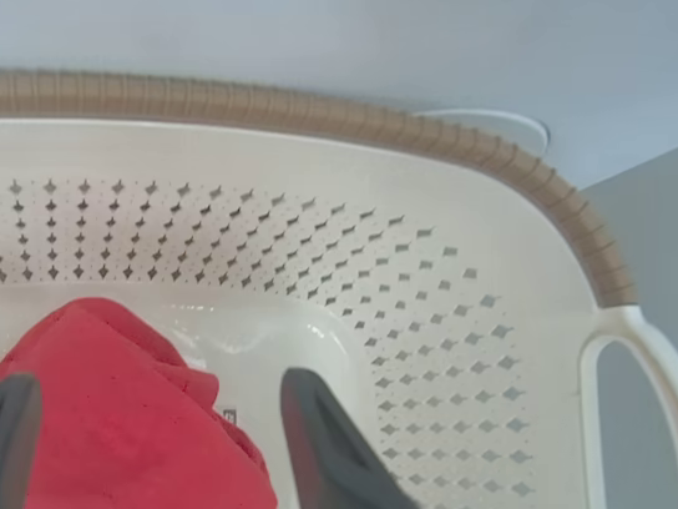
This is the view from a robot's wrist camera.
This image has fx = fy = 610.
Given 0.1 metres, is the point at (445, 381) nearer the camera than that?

no

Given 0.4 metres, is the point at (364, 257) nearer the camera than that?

yes

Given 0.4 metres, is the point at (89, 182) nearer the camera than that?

yes

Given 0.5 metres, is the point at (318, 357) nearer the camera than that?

yes

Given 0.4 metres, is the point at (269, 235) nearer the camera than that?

yes

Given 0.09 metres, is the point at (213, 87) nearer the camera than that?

no

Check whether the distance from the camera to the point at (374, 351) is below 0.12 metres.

no

